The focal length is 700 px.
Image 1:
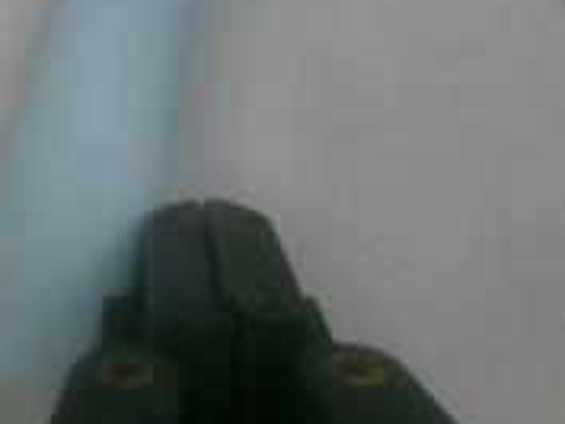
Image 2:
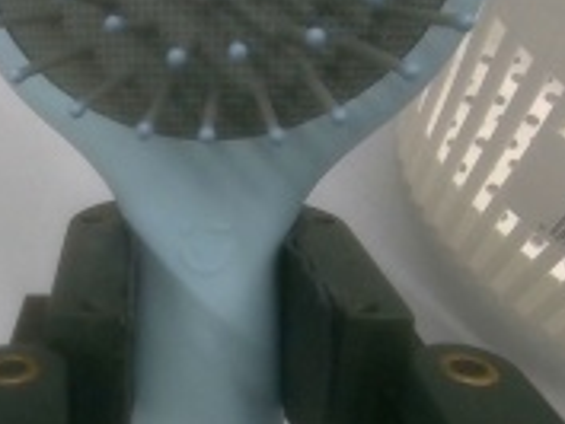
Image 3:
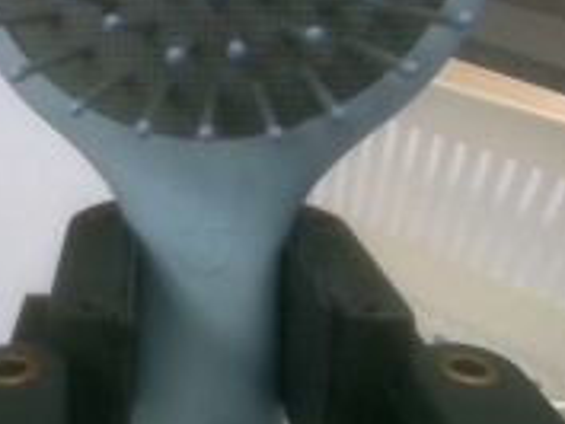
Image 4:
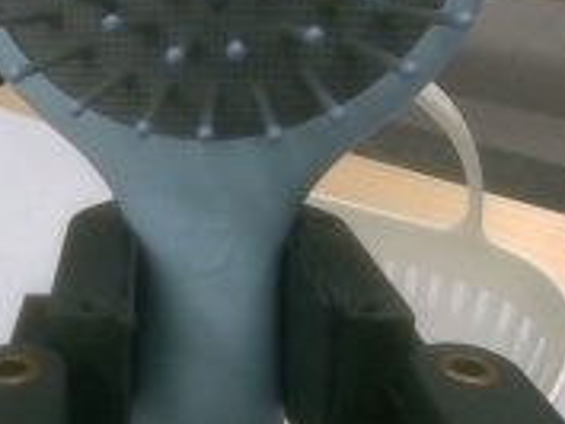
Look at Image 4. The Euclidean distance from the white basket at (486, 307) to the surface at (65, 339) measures 8.1 inches.
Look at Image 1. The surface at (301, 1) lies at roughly 5.5 inches from the camera.
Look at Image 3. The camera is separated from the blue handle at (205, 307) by 3.4 inches.
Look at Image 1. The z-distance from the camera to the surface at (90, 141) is 3.5 inches.
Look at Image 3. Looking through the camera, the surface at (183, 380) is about 3.4 inches away.
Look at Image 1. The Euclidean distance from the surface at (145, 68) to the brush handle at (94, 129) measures 0.9 inches.
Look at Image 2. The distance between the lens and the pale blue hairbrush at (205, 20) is 3.0 inches.
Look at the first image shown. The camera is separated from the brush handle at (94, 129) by 3.6 inches.
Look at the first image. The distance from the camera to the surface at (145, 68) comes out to 4.3 inches.
